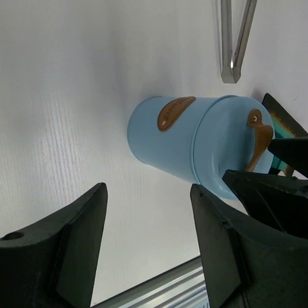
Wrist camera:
| distance from camera to the box at pixel (168,138) | 27.8 centimeters |
| distance from the spot at (82,114) to the box at pixel (168,138) | 11.8 centimeters |
| the spot at (181,33) depth estimate | 37.2 centimeters |
| the spot at (82,114) distance from lens | 31.7 centimeters |
| the spot at (238,40) to the spot at (181,33) straight line | 12.1 centimeters |
